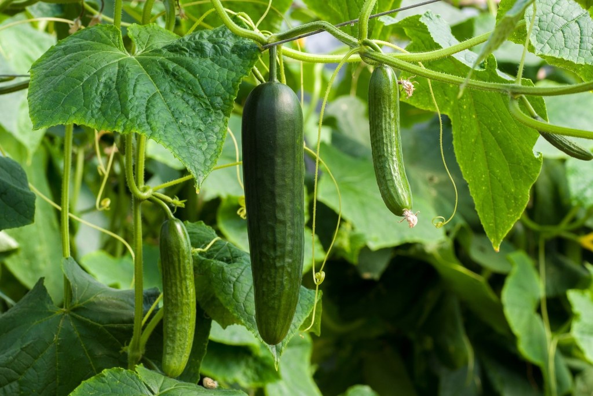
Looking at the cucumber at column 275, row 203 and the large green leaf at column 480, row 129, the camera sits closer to the cucumber.
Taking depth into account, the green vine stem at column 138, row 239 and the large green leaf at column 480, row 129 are 27.1 cm apart.
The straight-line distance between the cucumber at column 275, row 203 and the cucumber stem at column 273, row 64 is 8.4 cm.
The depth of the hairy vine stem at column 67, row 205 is 75.4 cm.
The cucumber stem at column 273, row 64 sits 59.1 cm from the camera.
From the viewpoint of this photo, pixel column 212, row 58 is 60.4 cm away.
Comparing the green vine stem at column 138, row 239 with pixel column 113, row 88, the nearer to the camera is pixel column 113, row 88.
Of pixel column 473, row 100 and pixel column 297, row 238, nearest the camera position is pixel column 297, row 238.
